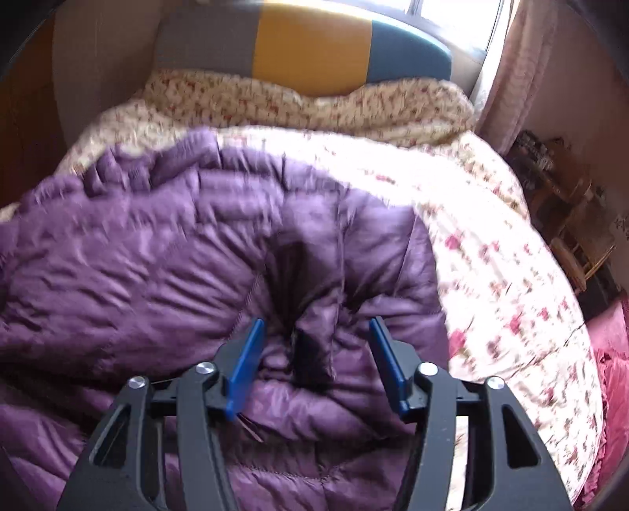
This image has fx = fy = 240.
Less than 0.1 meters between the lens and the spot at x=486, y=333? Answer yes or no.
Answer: no
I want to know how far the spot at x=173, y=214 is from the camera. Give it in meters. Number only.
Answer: 0.146
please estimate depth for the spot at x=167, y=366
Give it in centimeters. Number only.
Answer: 9.0
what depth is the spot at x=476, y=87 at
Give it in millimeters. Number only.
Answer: 767
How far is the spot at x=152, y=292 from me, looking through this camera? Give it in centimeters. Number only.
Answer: 10.4
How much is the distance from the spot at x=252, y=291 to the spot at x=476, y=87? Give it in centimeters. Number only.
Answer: 140.8
